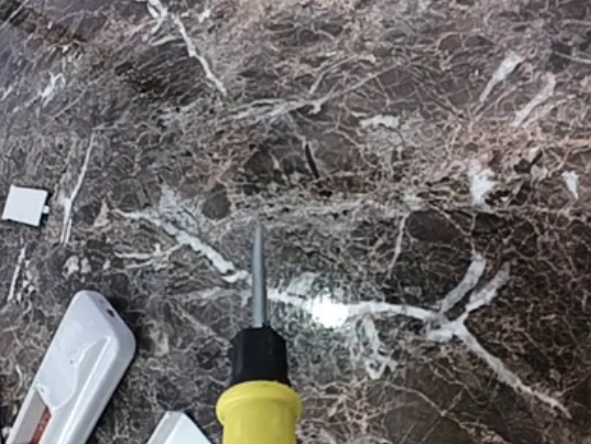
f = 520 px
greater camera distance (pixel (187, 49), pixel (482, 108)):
Pixel (187, 49).
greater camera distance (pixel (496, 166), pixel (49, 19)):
Pixel (49, 19).
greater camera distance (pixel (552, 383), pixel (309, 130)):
Pixel (309, 130).
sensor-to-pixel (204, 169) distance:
24 cm.
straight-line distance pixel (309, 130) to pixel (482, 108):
7 cm.
